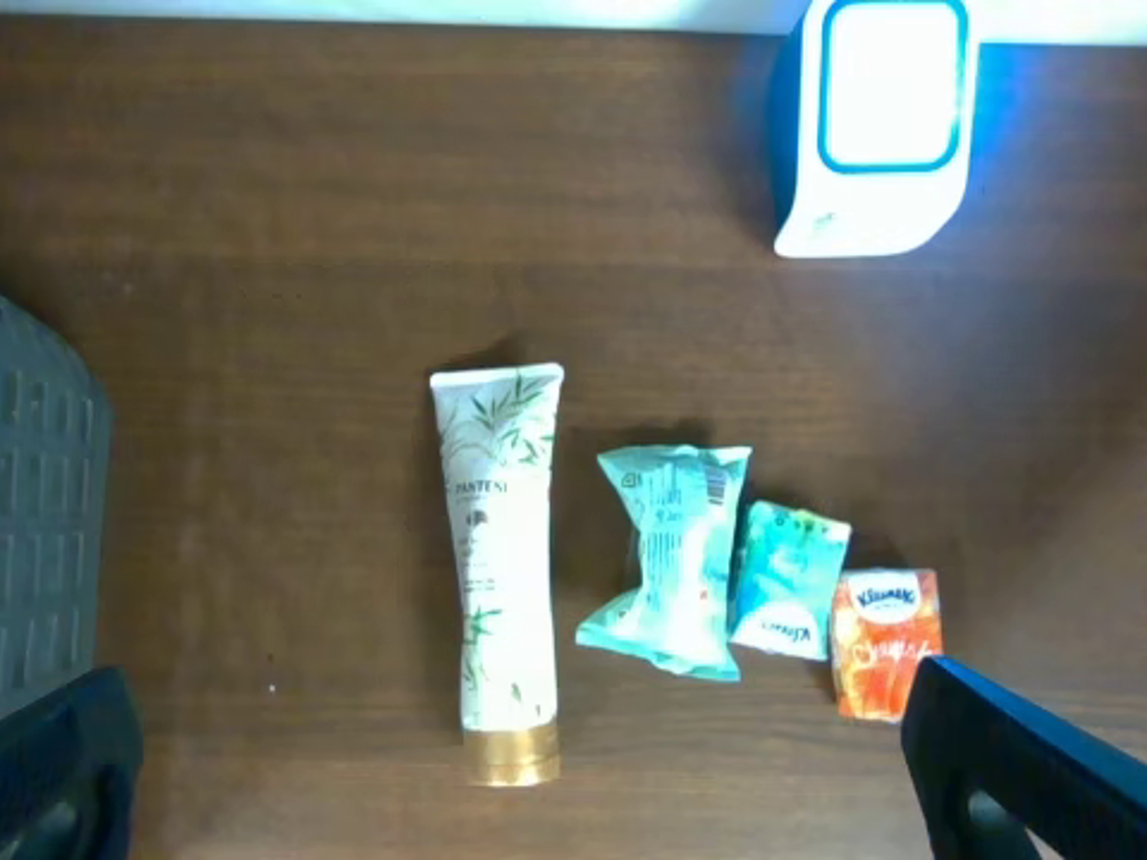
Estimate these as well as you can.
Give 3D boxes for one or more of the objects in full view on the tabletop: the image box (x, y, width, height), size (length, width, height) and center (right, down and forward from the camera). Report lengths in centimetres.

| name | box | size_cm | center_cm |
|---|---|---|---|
| light blue plastic packet | [576, 447, 174, 234] | [11.7, 8.0, 5.0] | [4.7, 6.6, 41.3] |
| white cosmetic tube | [430, 363, 134, 423] | [21.0, 6.5, 4.8] | [-3.8, 7.2, 40.7] |

